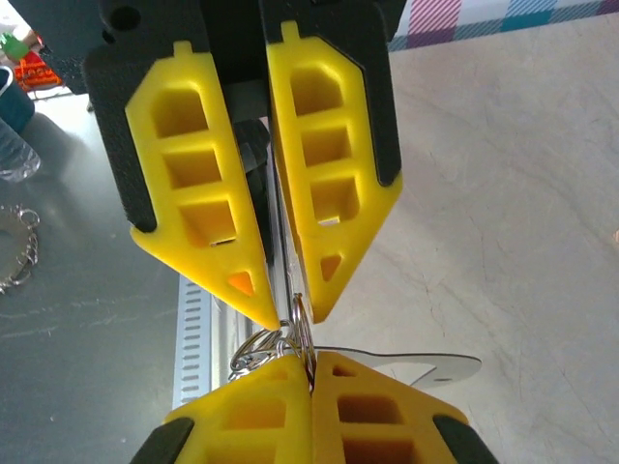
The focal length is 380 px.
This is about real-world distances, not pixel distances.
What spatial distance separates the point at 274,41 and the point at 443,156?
0.48 m

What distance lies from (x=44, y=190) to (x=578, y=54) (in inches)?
33.32

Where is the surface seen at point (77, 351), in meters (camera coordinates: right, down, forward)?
(-0.260, 0.135, 0.431)

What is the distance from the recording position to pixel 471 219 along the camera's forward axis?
463 millimetres

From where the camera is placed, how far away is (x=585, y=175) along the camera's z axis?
18.75 inches

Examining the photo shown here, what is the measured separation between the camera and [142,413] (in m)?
0.39

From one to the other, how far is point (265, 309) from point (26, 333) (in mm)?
497

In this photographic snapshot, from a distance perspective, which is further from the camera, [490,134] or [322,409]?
[490,134]

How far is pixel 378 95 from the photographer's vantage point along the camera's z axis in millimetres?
83

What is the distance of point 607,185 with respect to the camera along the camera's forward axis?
466mm

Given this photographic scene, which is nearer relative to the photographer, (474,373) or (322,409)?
(322,409)

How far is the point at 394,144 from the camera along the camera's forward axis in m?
0.08

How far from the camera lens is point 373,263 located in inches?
17.65

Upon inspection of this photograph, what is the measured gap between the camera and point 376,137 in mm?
84

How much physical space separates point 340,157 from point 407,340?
35.0 centimetres

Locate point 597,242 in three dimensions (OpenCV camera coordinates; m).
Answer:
(0.335, 0.010, 0.431)

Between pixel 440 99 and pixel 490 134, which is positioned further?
pixel 440 99

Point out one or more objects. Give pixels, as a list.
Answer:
- silvery keyring (303, 328)
